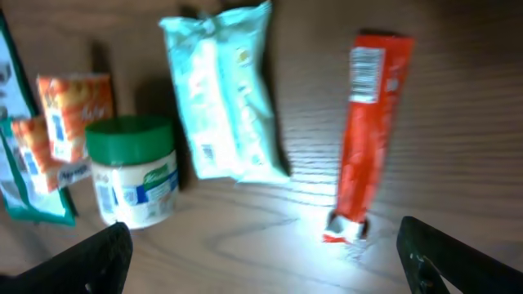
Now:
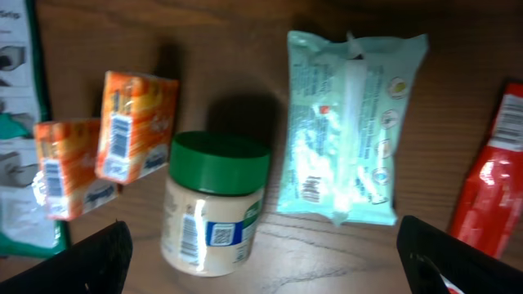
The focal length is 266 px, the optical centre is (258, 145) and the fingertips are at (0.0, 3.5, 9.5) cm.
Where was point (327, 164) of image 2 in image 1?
[212, 132]
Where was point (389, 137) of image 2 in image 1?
[248, 103]
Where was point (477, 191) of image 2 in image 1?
[349, 145]
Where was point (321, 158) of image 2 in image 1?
[207, 127]
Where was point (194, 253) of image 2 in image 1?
[112, 211]
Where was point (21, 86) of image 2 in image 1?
[13, 93]
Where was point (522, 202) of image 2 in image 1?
[383, 152]
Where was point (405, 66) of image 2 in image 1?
[247, 35]
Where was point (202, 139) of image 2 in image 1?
[112, 122]
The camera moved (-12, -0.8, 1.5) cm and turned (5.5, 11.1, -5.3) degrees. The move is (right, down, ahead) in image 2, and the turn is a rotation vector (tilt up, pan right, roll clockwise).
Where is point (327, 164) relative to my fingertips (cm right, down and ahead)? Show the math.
Same point in image 1: (212, 132)
Lens distortion: small
Corrected for the turn = (212, 132) rotated by (-5.5, -11.1, 5.3) degrees = (157, 151)
Shift in x = 157 - 327 = -170 px
Pixels from centre = 157 - 258 = -101 px
Depth = (focal length * move right - pixels from centre * move ahead) / shift = (266 * (-12) - (-101) * 1.5) / (-170) = (-3192 - (-151.5)) / (-170) = -3040.5 / (-170) = 17.9 cm
Right of the camera = (x - centre x) * depth / focal length = (327 - 258) * 17.9 / 266 = 4.6 cm
Down from the camera = (y - centre y) * depth / focal length = (164 - 145) * 17.9 / 266 = 1.3 cm
From the fingertips = (right, down, depth) - fingertips = (4.6, 1.3, 17.9) - (0.0, 3.5, 9.5) = (4.6, -2.2, 8.4) cm
Between the fingers? no
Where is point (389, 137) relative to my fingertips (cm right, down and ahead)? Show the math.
Same point in image 1: (248, 103)
Lens distortion: small
Corrected for the turn = (248, 103) rotated by (-5.5, -11.1, 5.3) degrees = (199, 125)
Shift in x = 199 - 389 = -190 px
Pixels from centre = 199 - 258 = -59 px
Depth = (focal length * move right - pixels from centre * move ahead) / shift = (266 * (-12) - (-59) * 1.5) / (-190) = (-3192 - (-88.5)) / (-190) = -3103.5 / (-190) = 16.3 cm
Right of the camera = (x - centre x) * depth / focal length = (389 - 258) * 16.3 / 266 = 8.0 cm
Down from the camera = (y - centre y) * depth / focal length = (137 - 145) * 16.3 / 266 = -0.5 cm
From the fingertips = (right, down, depth) - fingertips = (8.0, -0.5, 16.3) - (0.0, 3.5, 9.5) = (8.0, -4.0, 6.8) cm
Between the fingers? no
